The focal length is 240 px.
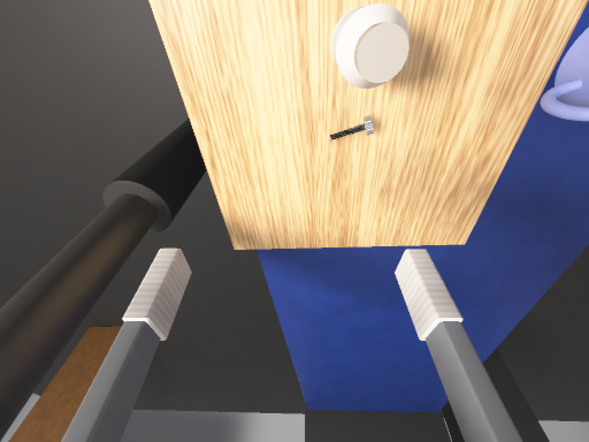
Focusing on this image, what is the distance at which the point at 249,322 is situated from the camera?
1963 millimetres

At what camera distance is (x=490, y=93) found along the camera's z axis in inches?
9.55

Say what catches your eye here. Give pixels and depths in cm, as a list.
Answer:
- bolt [357,128]: 25.8 cm
- bottle [373,47]: 14.4 cm

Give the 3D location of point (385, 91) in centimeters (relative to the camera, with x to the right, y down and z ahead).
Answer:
(9.2, -13.1, 24.6)

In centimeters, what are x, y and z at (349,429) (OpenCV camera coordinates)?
(20.8, 79.6, 92.8)

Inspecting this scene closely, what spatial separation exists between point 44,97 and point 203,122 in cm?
113.5

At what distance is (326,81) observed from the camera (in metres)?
0.242

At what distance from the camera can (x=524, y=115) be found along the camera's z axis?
0.254m

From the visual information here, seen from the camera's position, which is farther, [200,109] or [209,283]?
[209,283]

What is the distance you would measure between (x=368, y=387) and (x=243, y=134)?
0.877 m

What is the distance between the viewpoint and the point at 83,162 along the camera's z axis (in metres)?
1.103

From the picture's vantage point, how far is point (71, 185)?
46.74 inches

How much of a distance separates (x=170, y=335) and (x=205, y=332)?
1.151 feet

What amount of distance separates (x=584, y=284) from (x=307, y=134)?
216.2 centimetres

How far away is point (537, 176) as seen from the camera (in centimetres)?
29.7

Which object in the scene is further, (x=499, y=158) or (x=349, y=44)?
(x=499, y=158)

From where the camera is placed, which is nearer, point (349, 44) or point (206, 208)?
point (349, 44)

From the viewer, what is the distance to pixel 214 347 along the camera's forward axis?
2.288 m
